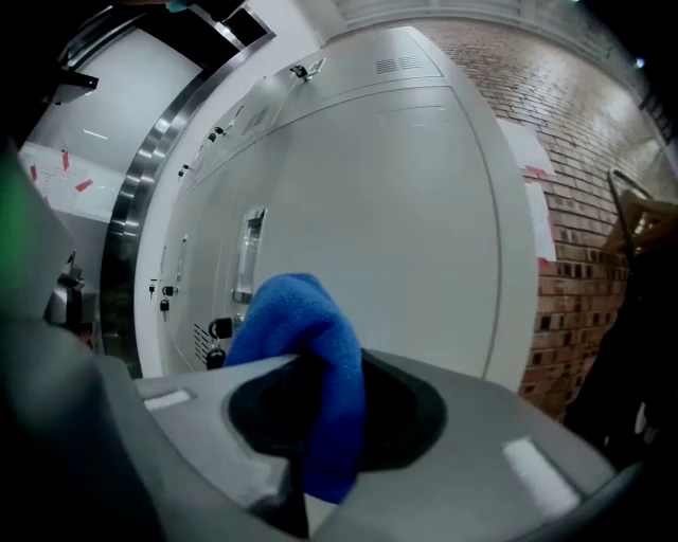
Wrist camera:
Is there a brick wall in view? Yes, on the right.
Are the camera and the pale door near [414, 201] separated by more than 20 cm? no
How much distance separates the camera from pixel [395, 353]? Tell me briefly. Looking through the camera, pixel [395, 353] is about 9.7 cm away.
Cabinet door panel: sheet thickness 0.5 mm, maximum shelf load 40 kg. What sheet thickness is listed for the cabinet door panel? 0.5 mm
How do pixel [270, 309] and pixel [272, 212] compare, which is closer to the camera? Use a full sentence. Out of pixel [270, 309] and pixel [272, 212], closest to the camera is pixel [270, 309].
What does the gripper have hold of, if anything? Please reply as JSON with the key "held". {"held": "blue cloth"}
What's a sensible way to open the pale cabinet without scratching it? Pull gently by its handle.
